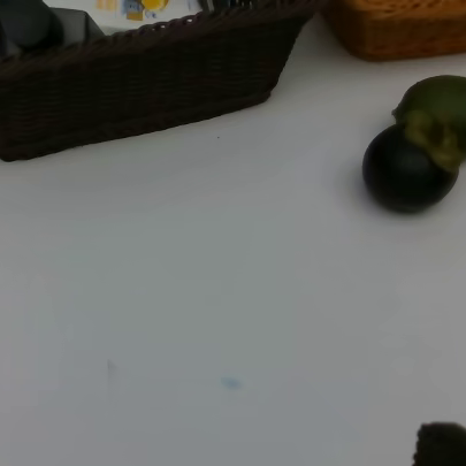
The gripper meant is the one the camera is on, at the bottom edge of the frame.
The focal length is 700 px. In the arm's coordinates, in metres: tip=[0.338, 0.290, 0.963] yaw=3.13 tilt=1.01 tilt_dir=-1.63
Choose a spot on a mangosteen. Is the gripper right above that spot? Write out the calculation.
Mangosteen: at (407, 173)
Where the gripper would land: below the image
Gap right in the image ≈ 0.185 m
Gap up in the image ≈ 0.279 m
Image right, in the arm's axes = (cos(yaw), sin(yaw)) = (cos(3.13), sin(3.13)) = (-1.000, 0.012)
Image up, in the arm's axes = (-sin(yaw), cos(yaw)) = (-0.012, -1.000)
Move = gap right × image right + gap up × image up = 0.185 × (-1.000, 0.012) + 0.279 × (-0.012, -1.000) = (-0.188, -0.277) m
Goal = tip + move = (0.338, 0.290) + (-0.188, -0.277) = (0.150, 0.013) m
Length of the move = √((-0.188)² + (-0.277)²) = 0.335 m
Lined up (within 0.02 m)? 0.335 ≥ 0.02, so no
